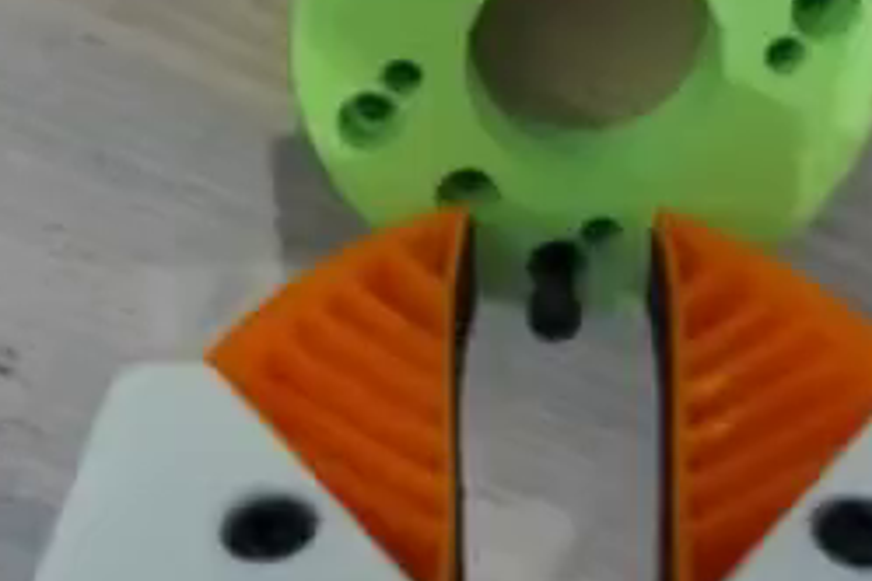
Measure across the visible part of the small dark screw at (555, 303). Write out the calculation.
Real span ≈ 1.6 cm
Endpoints: (555, 243), (555, 341)
Span in pixels = 341 - 243 = 98 px
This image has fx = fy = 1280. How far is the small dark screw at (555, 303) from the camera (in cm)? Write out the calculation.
Distance from the camera = focal length * real span / span in pixels = 1280 * 1.6 / 98 = 20.9 cm
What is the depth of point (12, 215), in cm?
22.0
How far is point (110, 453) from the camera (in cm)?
12.5
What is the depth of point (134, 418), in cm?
12.9
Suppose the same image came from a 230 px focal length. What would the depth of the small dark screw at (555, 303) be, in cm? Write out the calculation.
Distance from the camera = focal length * real span / span in pixels = 230 * 1.6 / 98 = 3.8 cm
